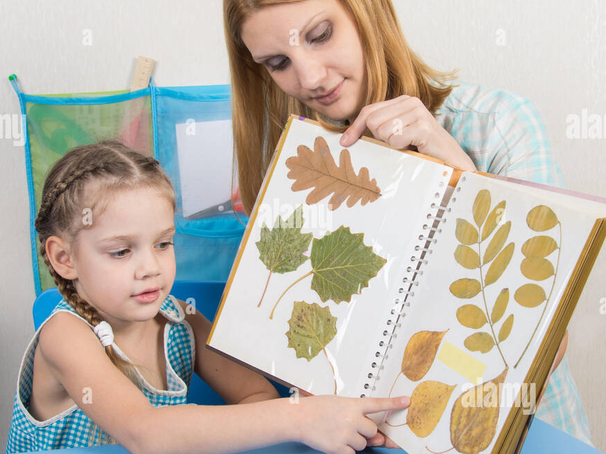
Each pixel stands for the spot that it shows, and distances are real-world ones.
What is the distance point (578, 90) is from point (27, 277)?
3.82 ft

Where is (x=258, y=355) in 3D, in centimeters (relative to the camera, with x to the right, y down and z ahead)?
(-5, 14, 78)

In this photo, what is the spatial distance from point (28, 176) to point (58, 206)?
50cm

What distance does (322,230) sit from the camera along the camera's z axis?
78 cm

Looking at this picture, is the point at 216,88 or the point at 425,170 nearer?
the point at 425,170

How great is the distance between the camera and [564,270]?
1.85 feet

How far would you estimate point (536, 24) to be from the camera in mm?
1414

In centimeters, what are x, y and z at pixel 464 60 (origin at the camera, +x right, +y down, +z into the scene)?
(31, -32, 143)

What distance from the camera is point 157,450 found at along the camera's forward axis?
0.68 meters

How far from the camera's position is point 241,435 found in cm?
69

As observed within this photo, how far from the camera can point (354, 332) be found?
2.36ft

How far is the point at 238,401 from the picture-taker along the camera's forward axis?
3.15 ft

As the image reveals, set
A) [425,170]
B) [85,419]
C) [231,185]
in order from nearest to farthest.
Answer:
1. [425,170]
2. [85,419]
3. [231,185]

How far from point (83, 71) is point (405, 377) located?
1.01 m

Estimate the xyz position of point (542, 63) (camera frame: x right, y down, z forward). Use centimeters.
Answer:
(46, -32, 143)

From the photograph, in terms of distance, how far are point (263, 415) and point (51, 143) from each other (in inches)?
34.3

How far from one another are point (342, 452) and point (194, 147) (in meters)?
0.85

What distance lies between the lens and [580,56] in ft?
4.67

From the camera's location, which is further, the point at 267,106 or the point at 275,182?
the point at 267,106

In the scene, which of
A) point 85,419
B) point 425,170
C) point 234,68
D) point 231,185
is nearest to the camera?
point 425,170

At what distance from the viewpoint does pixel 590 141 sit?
1445 millimetres

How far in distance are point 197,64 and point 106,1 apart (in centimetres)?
20

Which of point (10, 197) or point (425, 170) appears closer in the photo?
point (425, 170)
